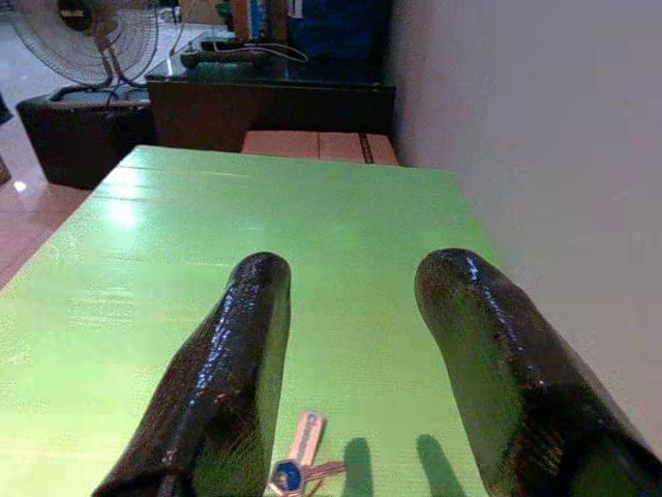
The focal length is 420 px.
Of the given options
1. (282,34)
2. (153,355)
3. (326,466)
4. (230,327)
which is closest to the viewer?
(230,327)

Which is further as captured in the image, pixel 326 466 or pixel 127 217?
pixel 127 217

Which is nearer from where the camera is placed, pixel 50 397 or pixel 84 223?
pixel 50 397

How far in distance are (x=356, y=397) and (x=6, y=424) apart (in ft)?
0.727

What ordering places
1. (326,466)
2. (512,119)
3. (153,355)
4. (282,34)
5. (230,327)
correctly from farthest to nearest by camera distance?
(282,34)
(512,119)
(153,355)
(326,466)
(230,327)

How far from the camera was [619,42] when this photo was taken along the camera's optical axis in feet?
0.914

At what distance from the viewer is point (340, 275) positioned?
0.398 metres

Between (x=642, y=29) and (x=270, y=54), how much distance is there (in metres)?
0.849

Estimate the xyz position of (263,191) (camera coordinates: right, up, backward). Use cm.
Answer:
(-8.6, 6.8, -52.0)

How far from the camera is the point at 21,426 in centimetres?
25.6

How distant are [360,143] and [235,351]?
0.854m

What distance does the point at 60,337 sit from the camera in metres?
0.311

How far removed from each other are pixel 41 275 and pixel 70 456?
0.595 ft

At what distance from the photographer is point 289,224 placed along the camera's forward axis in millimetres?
464

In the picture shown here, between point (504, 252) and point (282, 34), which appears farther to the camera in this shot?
point (282, 34)

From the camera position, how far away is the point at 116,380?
287mm

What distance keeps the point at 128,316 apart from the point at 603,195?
0.369m

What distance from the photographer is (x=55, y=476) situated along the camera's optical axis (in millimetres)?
236

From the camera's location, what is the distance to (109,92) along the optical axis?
1390mm

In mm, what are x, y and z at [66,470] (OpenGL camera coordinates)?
(-154, -130, -239)

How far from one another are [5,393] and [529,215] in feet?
1.415

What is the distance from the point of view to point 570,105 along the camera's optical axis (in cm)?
32.9

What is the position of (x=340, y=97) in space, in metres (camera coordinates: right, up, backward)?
(0.019, 0.318, -0.893)
